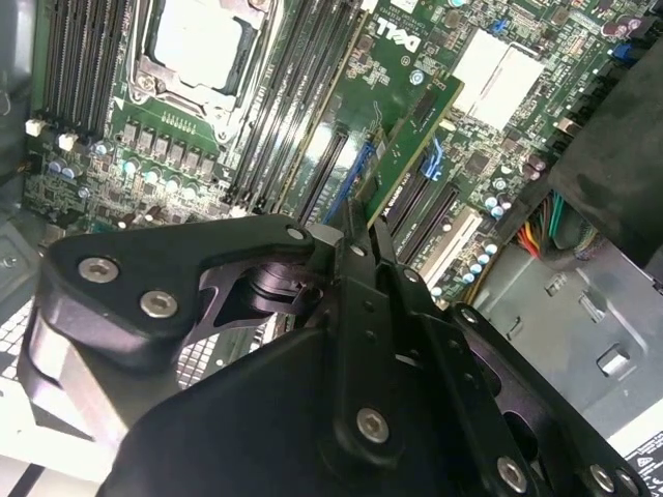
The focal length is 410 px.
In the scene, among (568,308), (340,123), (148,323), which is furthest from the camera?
(340,123)

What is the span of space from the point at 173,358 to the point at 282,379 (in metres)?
0.02

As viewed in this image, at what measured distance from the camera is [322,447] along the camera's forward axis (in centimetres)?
6.4

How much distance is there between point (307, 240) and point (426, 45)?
0.17 metres

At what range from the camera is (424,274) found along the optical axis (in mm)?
295

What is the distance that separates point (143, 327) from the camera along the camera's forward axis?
68mm

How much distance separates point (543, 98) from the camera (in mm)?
242

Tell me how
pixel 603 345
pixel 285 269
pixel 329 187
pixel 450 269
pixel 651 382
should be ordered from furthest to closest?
pixel 450 269, pixel 329 187, pixel 603 345, pixel 651 382, pixel 285 269

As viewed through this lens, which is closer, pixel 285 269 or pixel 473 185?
pixel 285 269

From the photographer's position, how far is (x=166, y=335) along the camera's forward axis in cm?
6.9

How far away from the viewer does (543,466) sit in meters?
0.09

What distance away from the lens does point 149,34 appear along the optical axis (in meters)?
0.23

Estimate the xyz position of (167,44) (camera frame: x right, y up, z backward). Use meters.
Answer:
(-0.092, 0.114, -0.230)

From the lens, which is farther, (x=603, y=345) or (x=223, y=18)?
(x=223, y=18)

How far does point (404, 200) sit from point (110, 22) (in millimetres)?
205

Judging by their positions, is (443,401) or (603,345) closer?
(443,401)

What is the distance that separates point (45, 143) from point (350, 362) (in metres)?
0.29

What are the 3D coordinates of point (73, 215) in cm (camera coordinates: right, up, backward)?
(-18.3, 2.1, -29.0)

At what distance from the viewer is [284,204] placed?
0.936ft

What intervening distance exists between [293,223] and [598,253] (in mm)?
179

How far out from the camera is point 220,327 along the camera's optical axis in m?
0.10

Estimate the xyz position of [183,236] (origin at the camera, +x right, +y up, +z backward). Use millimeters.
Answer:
(-33, 2, -92)
